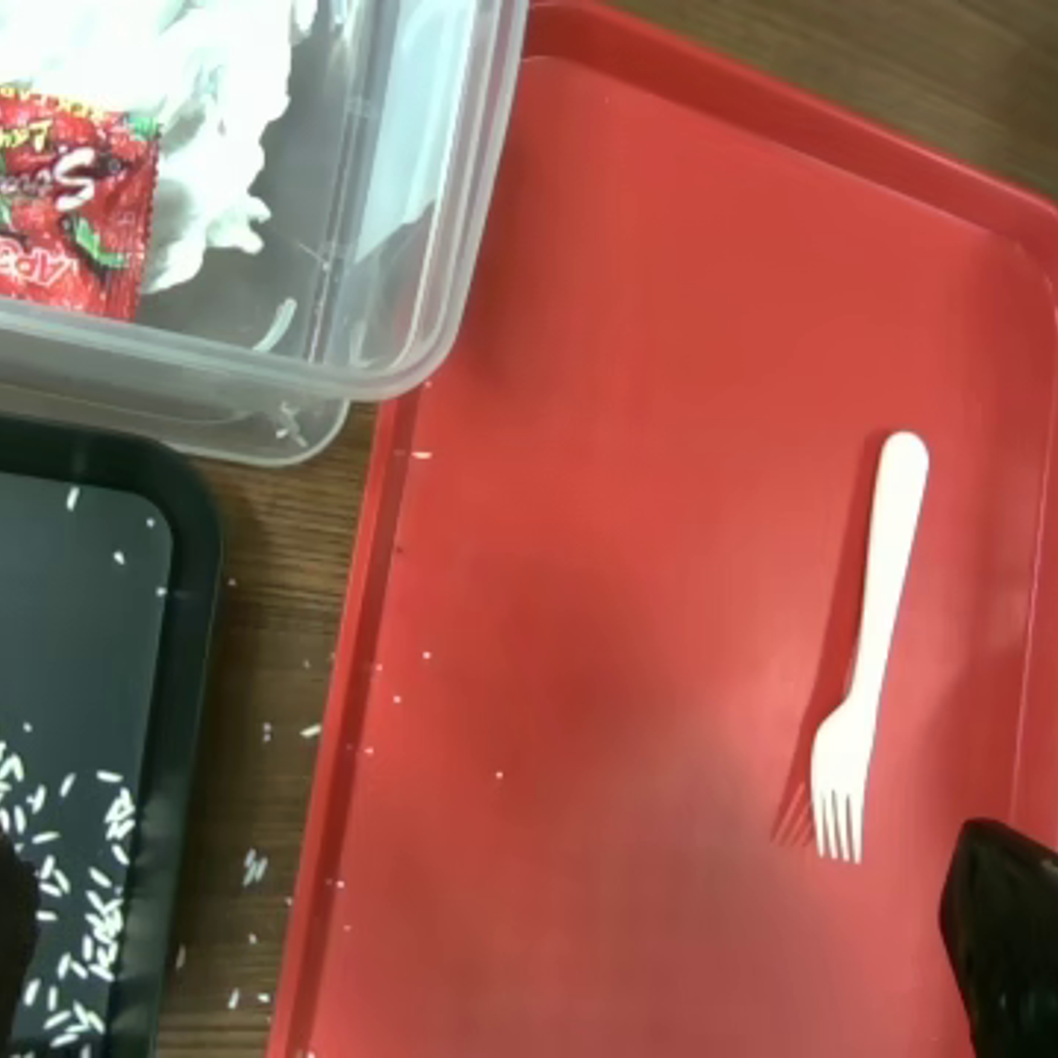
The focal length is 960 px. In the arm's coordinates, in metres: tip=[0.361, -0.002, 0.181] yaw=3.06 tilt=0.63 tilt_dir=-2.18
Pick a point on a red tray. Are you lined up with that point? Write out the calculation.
Red tray: at (771, 292)
Where the gripper would land, going straight down: (253, 696)
Offset right in the picture ≈ 0.179 m
Offset up in the picture ≈ 0.141 m
Picture right, in the arm's axes = (cos(yaw), sin(yaw)) = (cos(3.06), sin(3.06)) = (-0.997, 0.082)
Picture up, in the arm's axes = (-sin(yaw), cos(yaw)) = (-0.082, -0.997)
Move = offset right · picture right + offset up · picture up = 0.179 · (-0.997, 0.082) + 0.141 · (-0.082, -0.997) = (-0.190, -0.126) m
Target = tip + move = (0.361, -0.002) + (-0.190, -0.126) = (0.171, -0.128) m
Length of the move = √((-0.190)² + (-0.126)²) = 0.228 m
Lined up (within 0.02 m)? 0.228 ≥ 0.02, so no
